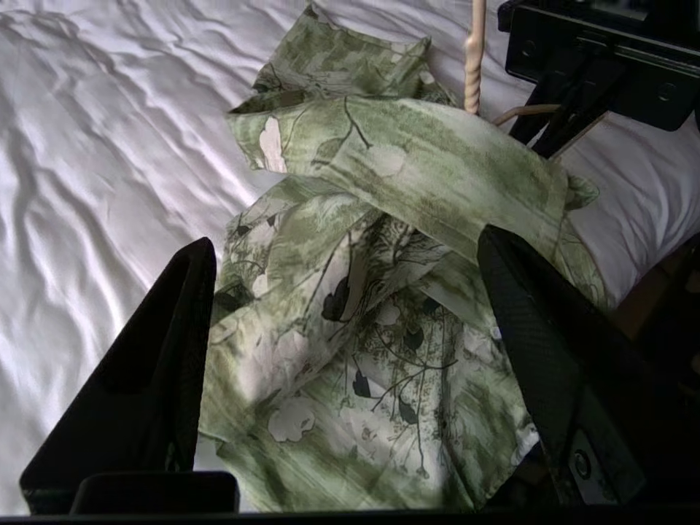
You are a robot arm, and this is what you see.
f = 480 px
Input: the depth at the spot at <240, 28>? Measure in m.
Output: 0.541
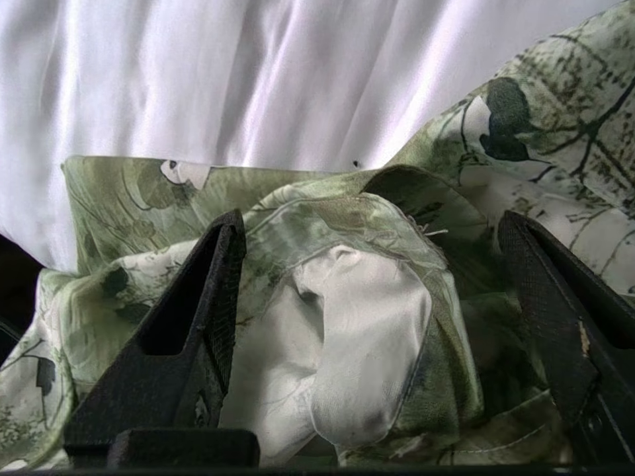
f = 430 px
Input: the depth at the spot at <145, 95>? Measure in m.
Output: 0.222
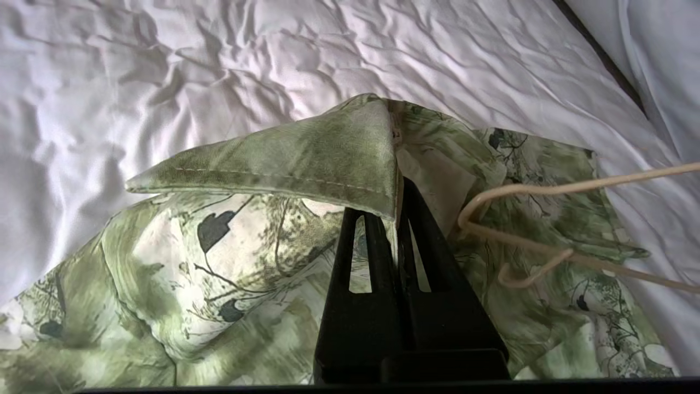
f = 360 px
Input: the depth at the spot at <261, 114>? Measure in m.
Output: 0.396
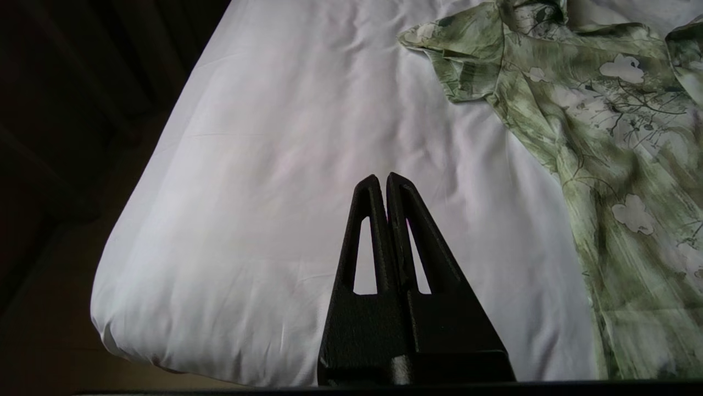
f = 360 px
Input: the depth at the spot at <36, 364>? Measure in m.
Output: 0.830
